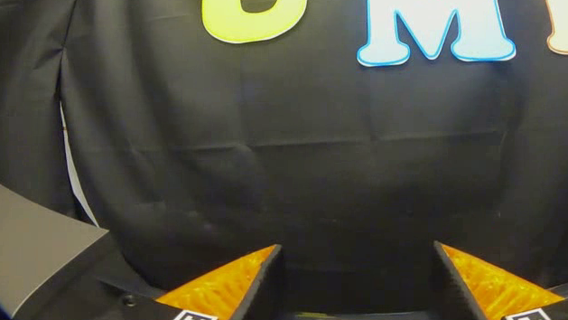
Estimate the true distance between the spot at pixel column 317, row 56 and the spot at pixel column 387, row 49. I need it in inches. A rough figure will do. Roughly 6 inches.
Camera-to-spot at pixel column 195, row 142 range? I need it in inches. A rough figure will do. It's roughly 29 inches from the lens.
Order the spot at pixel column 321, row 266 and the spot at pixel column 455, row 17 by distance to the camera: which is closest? The spot at pixel column 455, row 17 is nearer the lens.
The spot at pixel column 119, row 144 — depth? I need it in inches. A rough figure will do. Its depth is about 30 inches.
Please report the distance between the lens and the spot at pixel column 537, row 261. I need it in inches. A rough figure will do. I'd say 22 inches.
